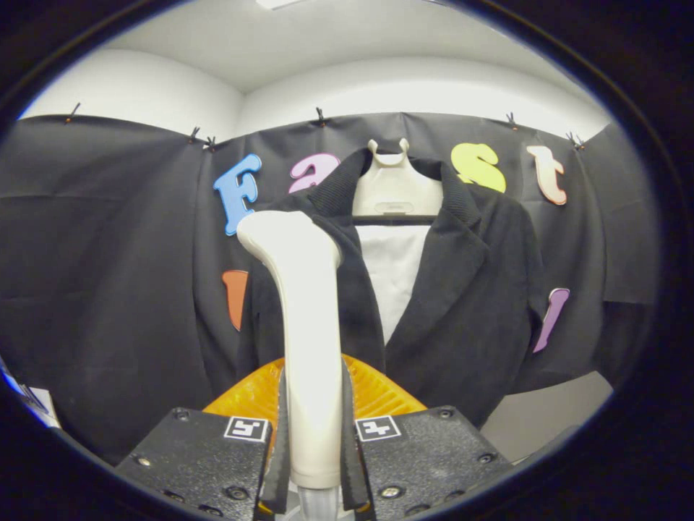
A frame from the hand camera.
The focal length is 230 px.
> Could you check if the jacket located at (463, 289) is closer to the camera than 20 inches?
Yes
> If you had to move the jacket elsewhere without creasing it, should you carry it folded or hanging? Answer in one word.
Hanging
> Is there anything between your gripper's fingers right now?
Yes, a smooth white object with a long handle and a wider, rounded head is held between the fingers.
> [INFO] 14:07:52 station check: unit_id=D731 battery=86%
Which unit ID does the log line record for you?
The log line records the unit ID as D731.
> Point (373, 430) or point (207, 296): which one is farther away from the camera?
Point (207, 296)
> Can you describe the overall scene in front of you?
A dark jacket hangs on a pale hanger in front of black fabric clipped up along the walls. Colorful letters are fixed to the fabric, including a blue F and a yellow s. The view is rounded and dark at the corners, with white wall and ceiling above the fabric.
